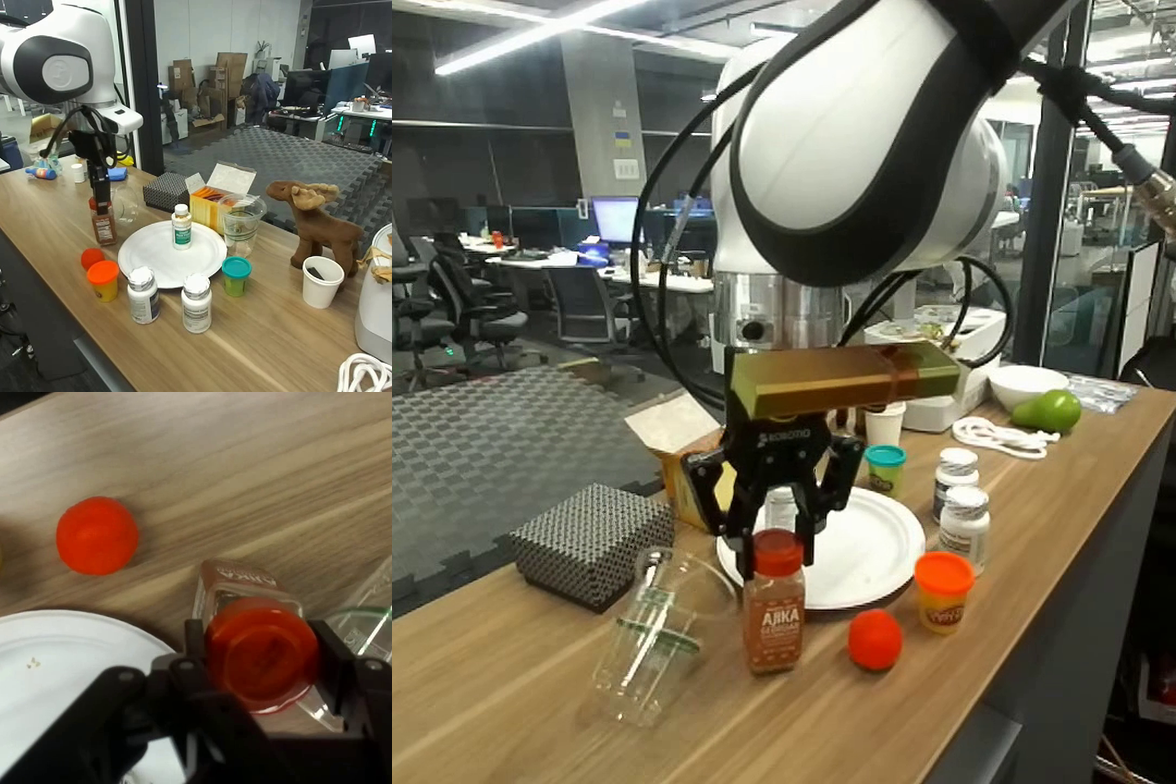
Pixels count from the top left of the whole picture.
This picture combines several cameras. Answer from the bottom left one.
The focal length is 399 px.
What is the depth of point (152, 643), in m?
0.247
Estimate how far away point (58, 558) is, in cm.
24.7
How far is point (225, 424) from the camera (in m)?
0.235
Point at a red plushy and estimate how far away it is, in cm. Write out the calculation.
Pixel: (97, 534)
Opposite edges: (59, 556), (134, 518)
Size in the image = √((134 − 59)² + (556 − 518)²) = 84 px
Actual size ≈ 4.5 cm
Distance = focal length × actual size ÷ size in the image = 399 × 4.5 ÷ 84 = 21.4 cm
